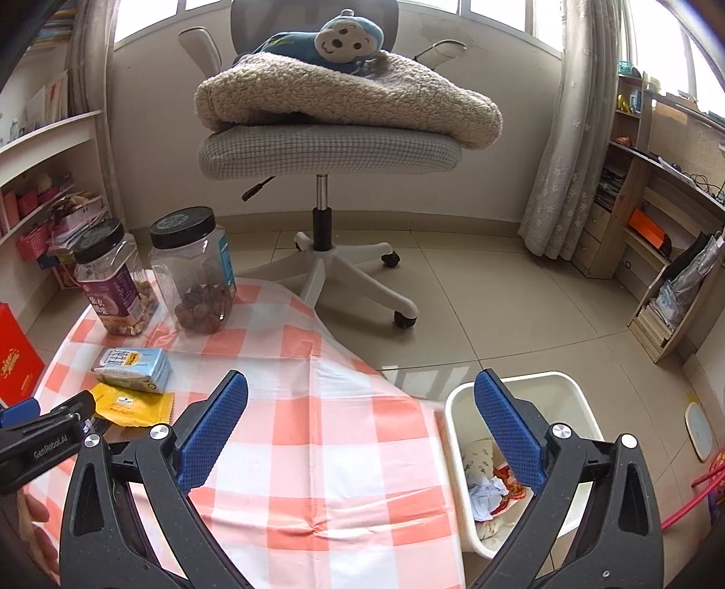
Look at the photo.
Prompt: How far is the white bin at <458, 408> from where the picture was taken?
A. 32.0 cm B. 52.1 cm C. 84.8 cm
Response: A

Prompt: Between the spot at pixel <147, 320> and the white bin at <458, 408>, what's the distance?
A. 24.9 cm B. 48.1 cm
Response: B

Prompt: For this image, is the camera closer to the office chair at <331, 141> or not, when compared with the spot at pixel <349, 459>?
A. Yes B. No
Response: B

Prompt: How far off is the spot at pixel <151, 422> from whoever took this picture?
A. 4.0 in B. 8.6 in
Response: B

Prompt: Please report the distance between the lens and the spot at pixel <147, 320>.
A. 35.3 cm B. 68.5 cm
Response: A

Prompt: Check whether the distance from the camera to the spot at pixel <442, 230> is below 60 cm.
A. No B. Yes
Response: A

